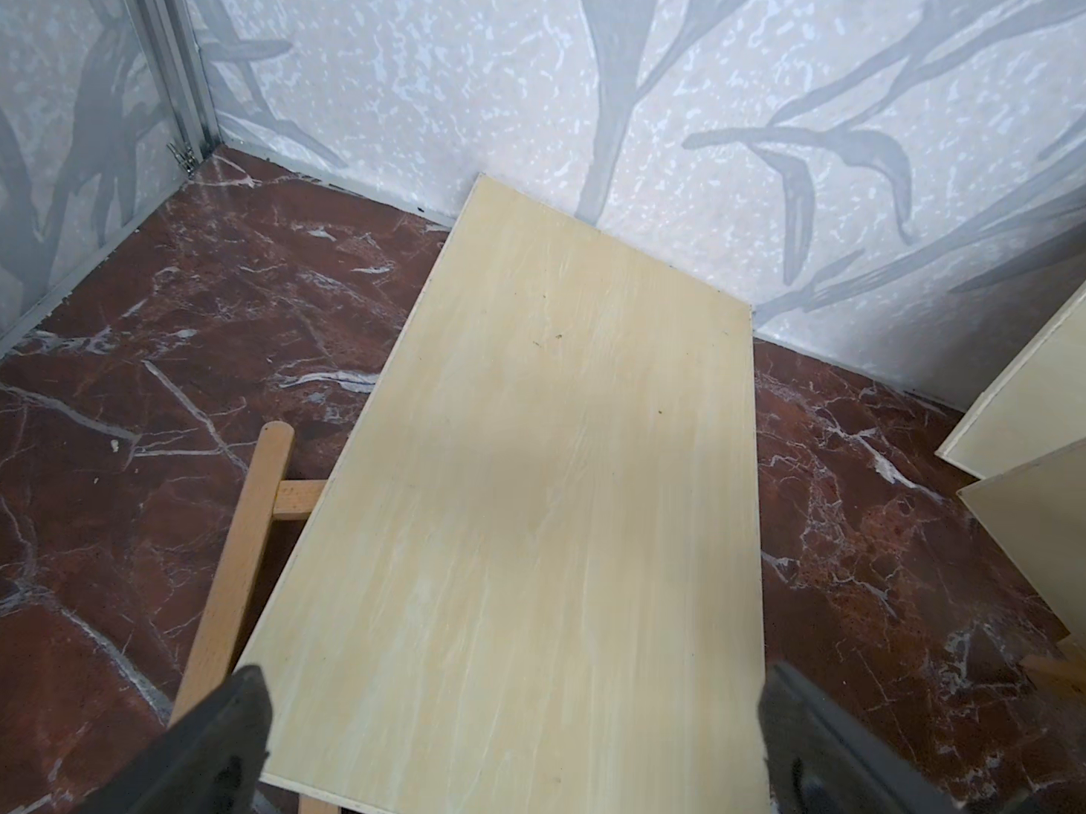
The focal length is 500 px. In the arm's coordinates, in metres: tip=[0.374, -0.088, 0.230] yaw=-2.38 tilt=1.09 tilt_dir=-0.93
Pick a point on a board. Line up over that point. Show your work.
Board: at (504, 646)
Going straight down, the gripper lands at: (423, 745)
Gap right in the picture ~ 0.041 m
Gap up in the picture ~ 0.044 m
Picture right, in the arm's axes = (cos(yaw), sin(yaw)) = (cos(-2.38), sin(-2.38)) = (-0.724, -0.690)
Picture up, in the arm's axes = (-sin(yaw), cos(yaw)) = (0.690, -0.724)
Move = gap right * picture right + gap up * picture up = 0.041 * (-0.724, -0.690) + 0.044 * (0.690, -0.724) = (0.001, -0.060) m
Goal = tip + move = (0.374, -0.088) + (0.001, -0.060) = (0.375, -0.148) m
Length of the move = sqrt(0.001**2 + (-0.060)**2) = 0.060 m
Lined up before moving (within 0.02 m)? 0.060 >= 0.02, so no
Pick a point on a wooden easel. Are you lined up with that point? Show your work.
Wooden easel: at (271, 497)
Going straight down, the gripper lands at: (423, 745)
Gap right in the picture ~ -0.098 m
Gap up in the picture ~ 0.110 m
Picture right, in the arm's axes = (cos(yaw), sin(yaw)) = (cos(-2.38), sin(-2.38)) = (-0.724, -0.690)
Picture up, in the arm's axes = (-sin(yaw), cos(yaw)) = (0.690, -0.724)
Move = gap right * picture right + gap up * picture up = -0.098 * (-0.724, -0.690) + 0.110 * (0.690, -0.724) = (0.147, -0.012) m
Goal = tip + move = (0.374, -0.088) + (0.147, -0.012) = (0.521, -0.100) m
Length of the move = sqrt(0.147**2 + (-0.012)**2) = 0.147 m
Lined up (within 0.02 m)? 0.147 >= 0.02, so no
